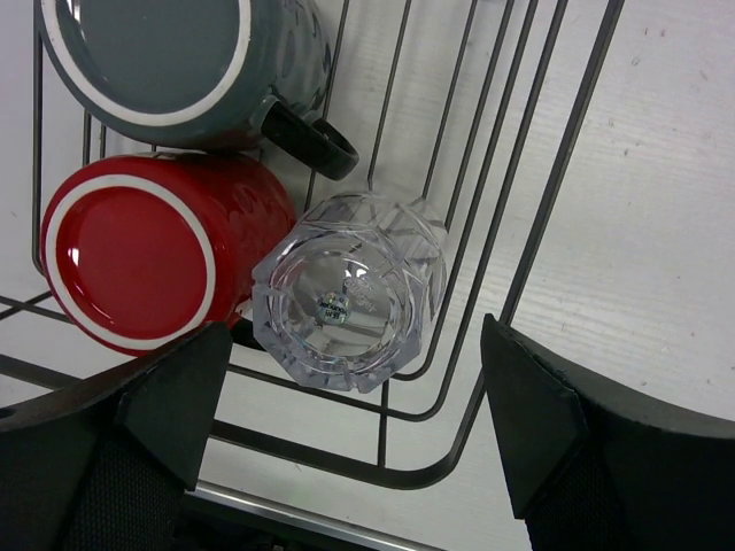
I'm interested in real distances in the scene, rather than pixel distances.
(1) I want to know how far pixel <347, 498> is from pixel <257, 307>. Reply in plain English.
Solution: Pixel <347, 498> and pixel <257, 307> sit about 21.5 centimetres from each other.
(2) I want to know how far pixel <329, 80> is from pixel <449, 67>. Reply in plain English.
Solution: Pixel <329, 80> and pixel <449, 67> sit about 6.5 centimetres from each other.
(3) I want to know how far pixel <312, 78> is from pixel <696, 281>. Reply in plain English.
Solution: Pixel <312, 78> and pixel <696, 281> sit about 23.2 centimetres from each other.
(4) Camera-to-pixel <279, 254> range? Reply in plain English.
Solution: The camera's distance to pixel <279, 254> comes out to 15.7 centimetres.
